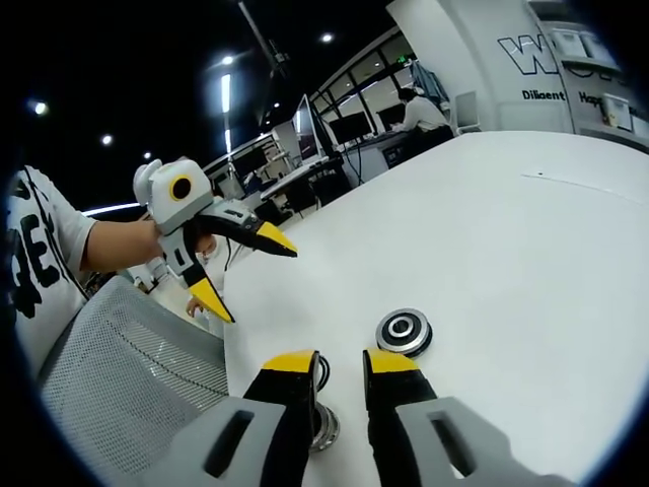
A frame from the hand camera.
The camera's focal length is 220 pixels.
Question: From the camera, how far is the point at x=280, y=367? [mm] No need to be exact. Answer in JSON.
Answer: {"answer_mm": 85}

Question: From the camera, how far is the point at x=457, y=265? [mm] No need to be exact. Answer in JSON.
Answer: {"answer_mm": 199}

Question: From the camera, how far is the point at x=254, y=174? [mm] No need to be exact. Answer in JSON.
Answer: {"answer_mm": 3310}

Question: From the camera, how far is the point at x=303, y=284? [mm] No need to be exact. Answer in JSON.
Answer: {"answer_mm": 301}

